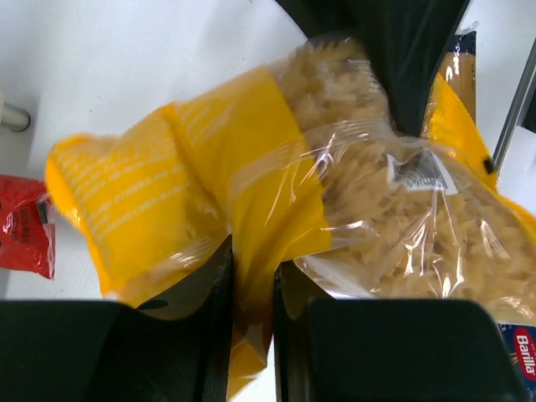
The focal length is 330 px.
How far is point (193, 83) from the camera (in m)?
0.363
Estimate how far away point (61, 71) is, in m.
0.348
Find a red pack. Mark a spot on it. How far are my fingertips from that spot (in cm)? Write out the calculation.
Where the fingertips would meet: pixel (254, 241), depth: about 14.9 cm
Red pack: pixel (24, 234), depth: about 25.4 cm
Forward = object depth - fingertip depth = 25.4 - 14.9 = 10.5 cm
Right of the fingertips: about -18.4 cm
Down from the fingertips: about 0.7 cm
Total distance = sqrt(forward^2 + right^2 + down^2) = sqrt(10.5^2 + (-18.4)^2 + 0.7^2) = 21.2 cm
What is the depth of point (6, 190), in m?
0.254
